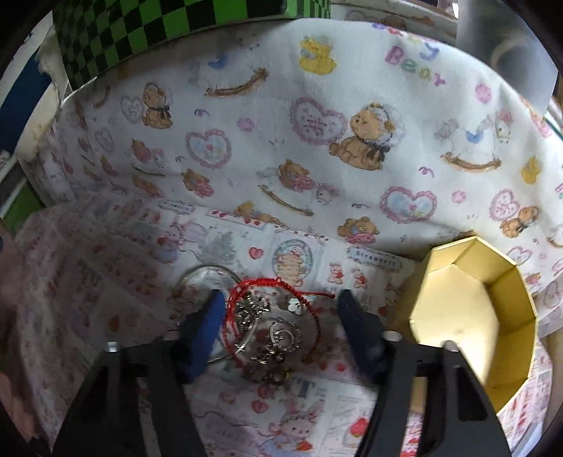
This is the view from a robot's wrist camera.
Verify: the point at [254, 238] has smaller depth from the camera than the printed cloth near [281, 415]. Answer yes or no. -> No.
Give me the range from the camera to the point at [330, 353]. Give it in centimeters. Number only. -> 11.3
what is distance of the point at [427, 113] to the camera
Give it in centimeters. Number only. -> 7.0
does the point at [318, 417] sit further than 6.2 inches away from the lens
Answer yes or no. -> No.
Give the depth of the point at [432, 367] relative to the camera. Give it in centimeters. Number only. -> 5.7
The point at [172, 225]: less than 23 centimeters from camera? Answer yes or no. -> Yes.
